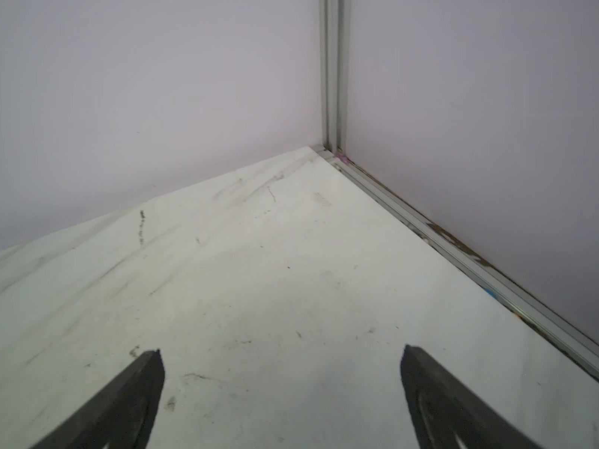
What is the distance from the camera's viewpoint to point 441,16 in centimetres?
24.4

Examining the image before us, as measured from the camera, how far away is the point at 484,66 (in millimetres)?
231

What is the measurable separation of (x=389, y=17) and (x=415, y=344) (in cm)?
31.8

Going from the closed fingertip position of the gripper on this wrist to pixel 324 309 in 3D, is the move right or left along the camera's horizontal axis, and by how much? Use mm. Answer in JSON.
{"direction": "right", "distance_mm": 29}

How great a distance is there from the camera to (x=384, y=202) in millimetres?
334

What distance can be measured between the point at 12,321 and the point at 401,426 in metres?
0.35

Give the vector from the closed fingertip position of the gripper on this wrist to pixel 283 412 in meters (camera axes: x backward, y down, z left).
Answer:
(-0.075, 0.068, 0.002)

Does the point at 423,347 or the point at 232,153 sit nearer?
the point at 423,347

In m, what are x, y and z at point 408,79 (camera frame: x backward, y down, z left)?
(-0.298, -0.157, -0.124)

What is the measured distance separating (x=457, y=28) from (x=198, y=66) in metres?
0.29

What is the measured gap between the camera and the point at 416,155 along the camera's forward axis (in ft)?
1.07

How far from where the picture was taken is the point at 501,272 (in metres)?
0.28

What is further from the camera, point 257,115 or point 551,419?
point 257,115

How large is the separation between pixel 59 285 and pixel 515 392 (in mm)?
405

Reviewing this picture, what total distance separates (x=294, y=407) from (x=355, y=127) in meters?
0.36

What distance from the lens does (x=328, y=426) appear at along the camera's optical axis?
0.539 ft

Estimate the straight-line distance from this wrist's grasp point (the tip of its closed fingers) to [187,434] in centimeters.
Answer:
12.3

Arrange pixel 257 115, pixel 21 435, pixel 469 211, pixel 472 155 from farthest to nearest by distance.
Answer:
pixel 257 115, pixel 469 211, pixel 472 155, pixel 21 435

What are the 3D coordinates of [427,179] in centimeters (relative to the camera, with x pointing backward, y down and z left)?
(-32.3, -5.2, -15.6)

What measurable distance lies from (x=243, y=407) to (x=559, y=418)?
0.627 feet

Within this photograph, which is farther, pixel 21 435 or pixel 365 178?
pixel 365 178

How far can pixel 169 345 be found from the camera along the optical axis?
0.669 feet

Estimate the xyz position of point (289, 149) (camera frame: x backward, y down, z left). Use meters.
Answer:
(-0.448, -0.126, 0.019)

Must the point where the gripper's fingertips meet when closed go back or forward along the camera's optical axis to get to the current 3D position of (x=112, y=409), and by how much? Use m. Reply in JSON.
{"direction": "back", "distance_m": 0.029}

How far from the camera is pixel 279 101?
1.295 feet

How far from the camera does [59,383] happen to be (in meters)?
0.19

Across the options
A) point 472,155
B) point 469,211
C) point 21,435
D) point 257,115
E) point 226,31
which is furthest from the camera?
point 257,115
